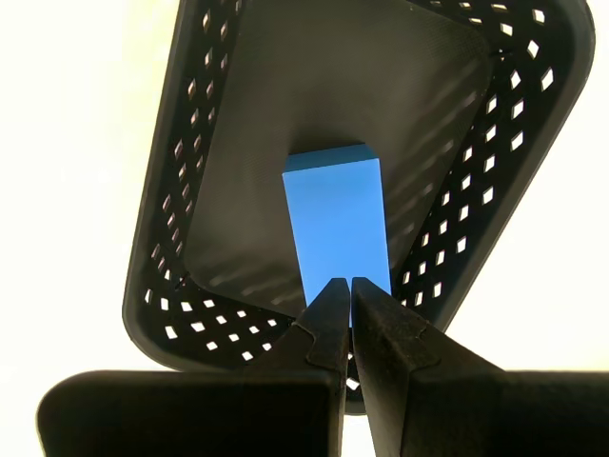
i need the depth for the spot at pixel (x=256, y=61)

Its depth is about 17.6 centimeters.

I'm trying to tell which is farther from the camera, the spot at pixel (x=202, y=266) or the spot at pixel (x=287, y=87).

The spot at pixel (x=202, y=266).

Distance, the spot at pixel (x=379, y=311) to the spot at pixel (x=202, y=266)?

I'd say 15.2 centimeters.

Work out how far the spot at pixel (x=379, y=311) is from the camera's viewpoint.

Its depth is about 7.9 centimeters.

Work out whether the spot at pixel (x=422, y=283) or the spot at pixel (x=383, y=407) is the more distant one.

It's the spot at pixel (x=422, y=283).

